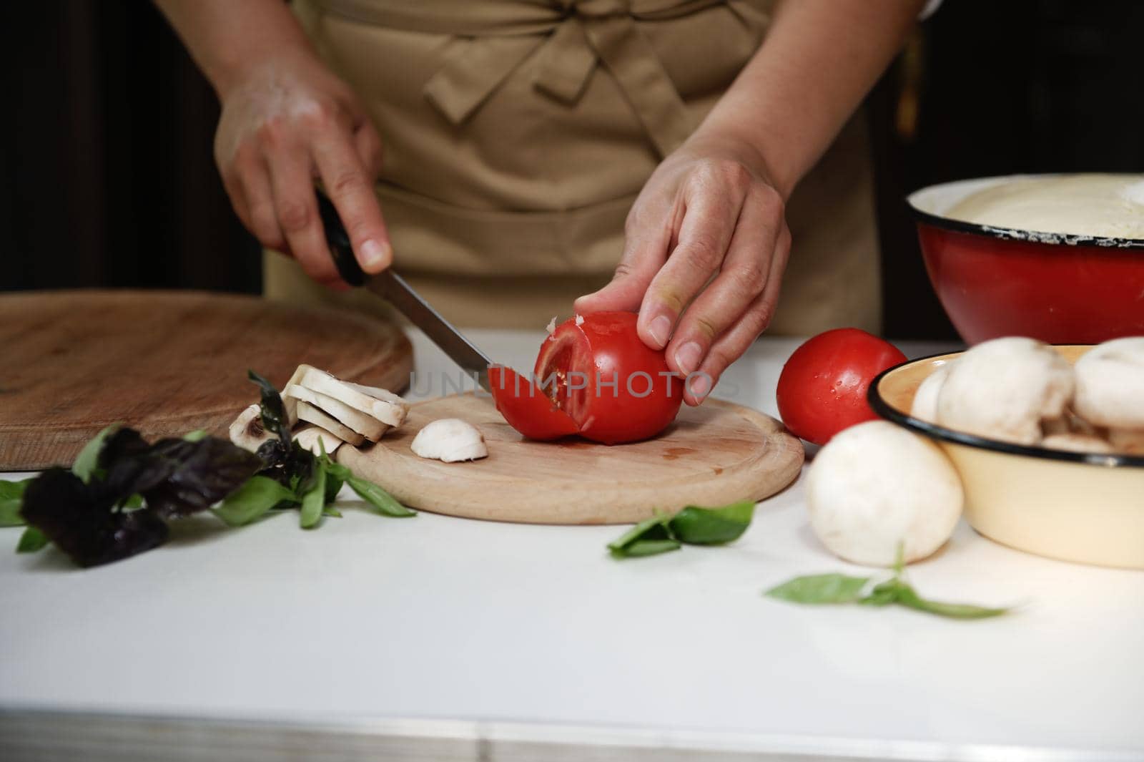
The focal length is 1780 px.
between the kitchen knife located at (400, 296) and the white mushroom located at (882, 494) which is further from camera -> kitchen knife
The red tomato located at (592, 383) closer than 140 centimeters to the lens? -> yes
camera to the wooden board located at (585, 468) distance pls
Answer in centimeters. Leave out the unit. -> 87.0
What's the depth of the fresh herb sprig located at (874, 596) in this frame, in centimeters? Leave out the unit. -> 72.9
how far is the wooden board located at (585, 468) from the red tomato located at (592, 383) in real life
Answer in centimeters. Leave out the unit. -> 5.0
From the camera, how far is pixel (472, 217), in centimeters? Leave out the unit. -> 122.4
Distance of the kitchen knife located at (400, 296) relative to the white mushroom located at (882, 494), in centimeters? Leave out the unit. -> 38.9
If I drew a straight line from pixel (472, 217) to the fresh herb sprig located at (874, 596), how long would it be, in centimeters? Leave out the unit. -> 56.7
